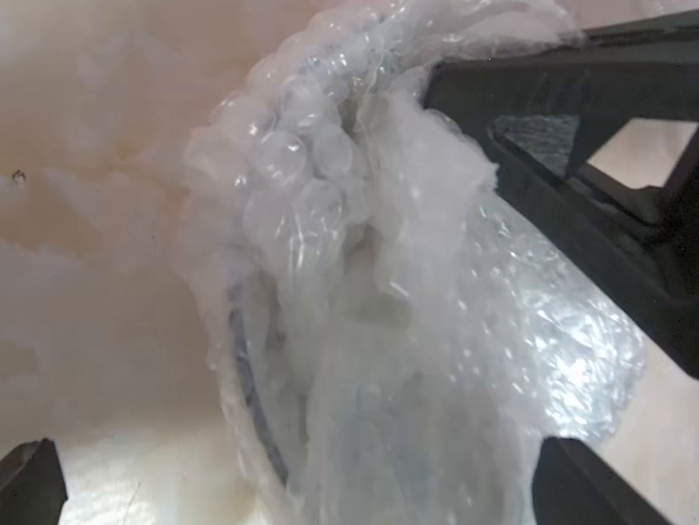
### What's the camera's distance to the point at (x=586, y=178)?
Looking through the camera, the point at (x=586, y=178) is about 13.2 cm away.

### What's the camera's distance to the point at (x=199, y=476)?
Looking through the camera, the point at (x=199, y=476) is about 15.3 cm away.

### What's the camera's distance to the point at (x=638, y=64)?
Looking through the camera, the point at (x=638, y=64) is about 10.1 cm away.

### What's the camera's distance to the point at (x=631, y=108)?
Looking through the camera, the point at (x=631, y=108) is about 10.6 cm away.

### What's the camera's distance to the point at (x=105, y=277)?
Looking through the camera, the point at (x=105, y=277) is about 13.3 cm away.

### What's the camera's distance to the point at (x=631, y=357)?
Looking through the camera, the point at (x=631, y=357) is about 16.3 cm away.

